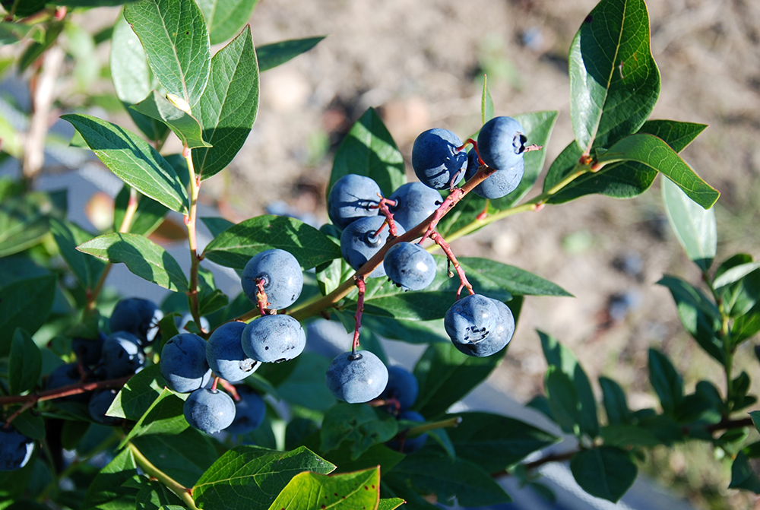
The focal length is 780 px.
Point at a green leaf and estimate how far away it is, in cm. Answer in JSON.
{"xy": [617, 172], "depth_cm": 19.9}
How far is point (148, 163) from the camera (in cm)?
19.1
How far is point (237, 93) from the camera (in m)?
0.191
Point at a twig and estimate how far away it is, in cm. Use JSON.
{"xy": [453, 261], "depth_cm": 17.0}
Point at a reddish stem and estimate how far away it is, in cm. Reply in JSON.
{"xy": [359, 311], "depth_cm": 17.8}
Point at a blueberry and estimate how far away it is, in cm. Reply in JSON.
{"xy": [496, 178], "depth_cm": 17.6}
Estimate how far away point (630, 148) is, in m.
0.179
